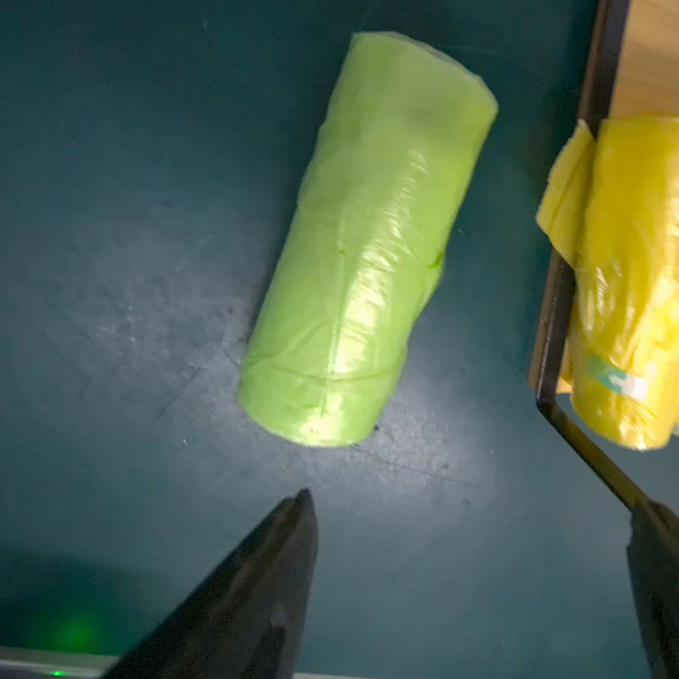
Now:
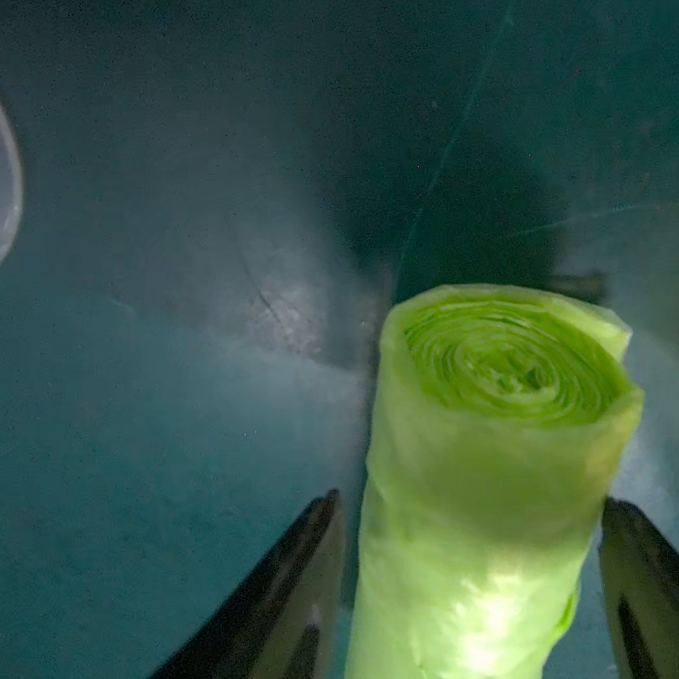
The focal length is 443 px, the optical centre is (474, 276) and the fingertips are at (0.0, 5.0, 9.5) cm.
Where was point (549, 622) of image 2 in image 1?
[430, 254]
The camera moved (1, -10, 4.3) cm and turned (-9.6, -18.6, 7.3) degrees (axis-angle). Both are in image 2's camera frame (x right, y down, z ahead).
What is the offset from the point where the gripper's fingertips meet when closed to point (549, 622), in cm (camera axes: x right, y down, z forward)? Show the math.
Match in image 1: (430, 254)
Lens distortion: small
Without the rotation = (430, 254) rotated by (9.6, 18.6, -7.3) degrees = (569, 173)
Shift in y = 173 - 622 = -449 px
Pixels from centre = 173 - 276 = -103 px
Depth = (focal length * move down - pixels from centre * move ahead) / shift = (443 * (-10) - (-103) * 4.3) / (-449) = (-4430 - (-442.9)) / (-449) = -3987.1 / (-449) = 8.9 cm
Right of the camera: about 1.5 cm
Down from the camera: about 6.5 cm
Offset = (right, down, depth) - fingertips = (1.5, 6.5, 8.9) - (0.0, 5.0, 9.5) = (1.5, 1.5, -0.6) cm
Between the fingers? maybe
